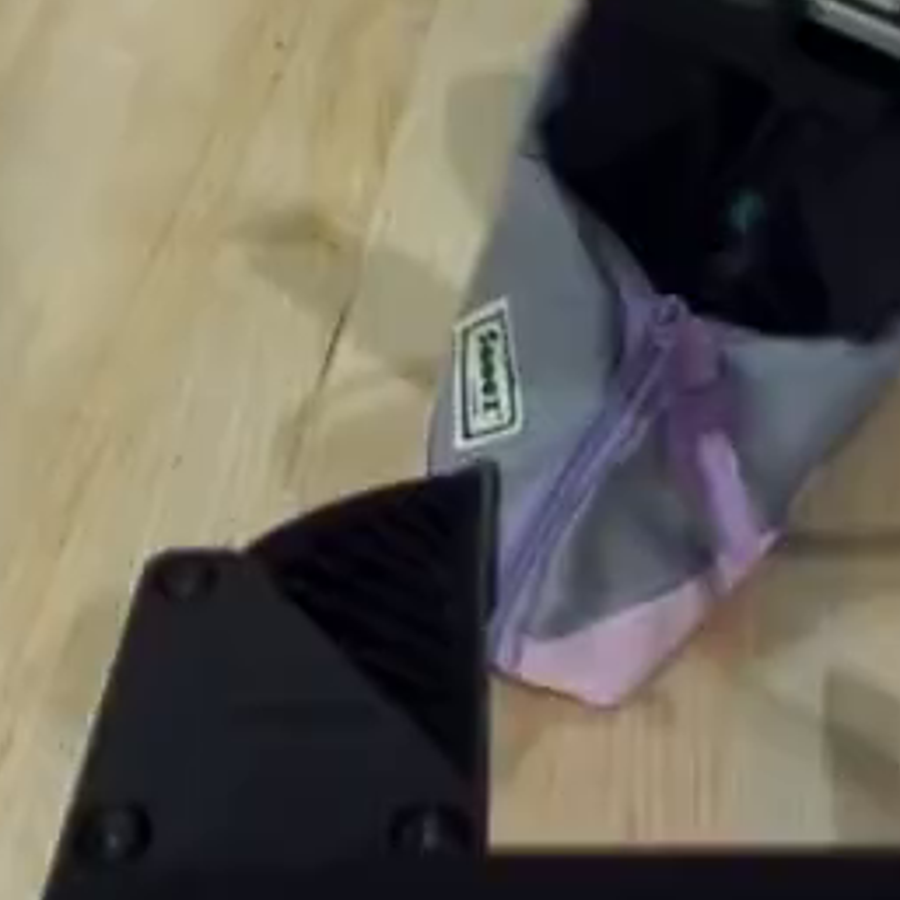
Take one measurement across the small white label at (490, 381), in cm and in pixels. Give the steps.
Physical span ≈ 3.5 cm
Opposite edges: (490, 306), (490, 442)
Span in pixels = 442 - 306 = 136 px
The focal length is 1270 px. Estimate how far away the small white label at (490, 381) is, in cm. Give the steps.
Depth = focal length · physical span / span in pixels = 1270 · 3.5 / 136 = 32.7 cm
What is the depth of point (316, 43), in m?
0.453
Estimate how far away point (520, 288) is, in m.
0.317
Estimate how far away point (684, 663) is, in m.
0.353
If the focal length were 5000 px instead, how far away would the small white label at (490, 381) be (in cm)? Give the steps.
Depth = focal length · physical span / span in pixels = 5000 · 3.5 / 136 = 128.7 cm
